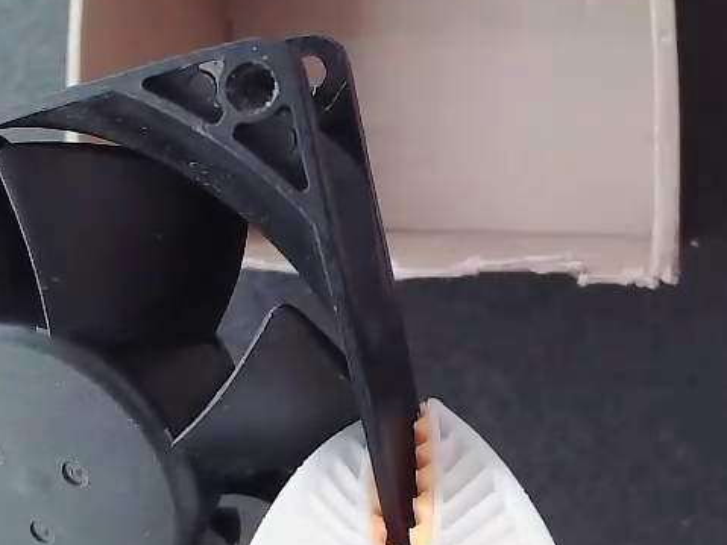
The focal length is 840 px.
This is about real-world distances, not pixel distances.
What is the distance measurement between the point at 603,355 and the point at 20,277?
0.664ft

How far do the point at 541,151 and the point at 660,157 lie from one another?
9.9 centimetres

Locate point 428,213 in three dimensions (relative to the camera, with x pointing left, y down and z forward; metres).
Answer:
(-0.023, -0.021, 0.292)

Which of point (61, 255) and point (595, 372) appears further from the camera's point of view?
point (595, 372)

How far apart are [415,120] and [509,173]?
0.04 meters

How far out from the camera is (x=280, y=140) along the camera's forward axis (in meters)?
0.11

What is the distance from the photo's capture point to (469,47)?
0.28 metres

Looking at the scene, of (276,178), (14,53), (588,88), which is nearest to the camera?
(276,178)

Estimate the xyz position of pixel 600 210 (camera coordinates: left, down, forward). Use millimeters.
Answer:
(-78, -21, 269)

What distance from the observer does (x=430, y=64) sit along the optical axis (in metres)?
0.29

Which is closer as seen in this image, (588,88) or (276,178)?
(276,178)

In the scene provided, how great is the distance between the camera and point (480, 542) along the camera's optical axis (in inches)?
4.52

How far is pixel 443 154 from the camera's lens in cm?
28.8

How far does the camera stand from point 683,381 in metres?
0.27

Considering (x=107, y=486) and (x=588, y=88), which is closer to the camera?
(x=107, y=486)

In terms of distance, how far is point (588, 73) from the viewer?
0.871 feet

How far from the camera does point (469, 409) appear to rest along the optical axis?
296 mm

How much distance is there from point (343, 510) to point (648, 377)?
0.18 m

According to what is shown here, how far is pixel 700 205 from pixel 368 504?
0.18 m

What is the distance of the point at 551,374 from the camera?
283 mm

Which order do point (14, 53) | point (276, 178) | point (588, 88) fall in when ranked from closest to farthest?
point (276, 178) → point (588, 88) → point (14, 53)

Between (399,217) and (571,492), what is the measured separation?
116 mm

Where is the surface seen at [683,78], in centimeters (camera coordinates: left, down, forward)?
(-10.6, -6.5, 25.4)
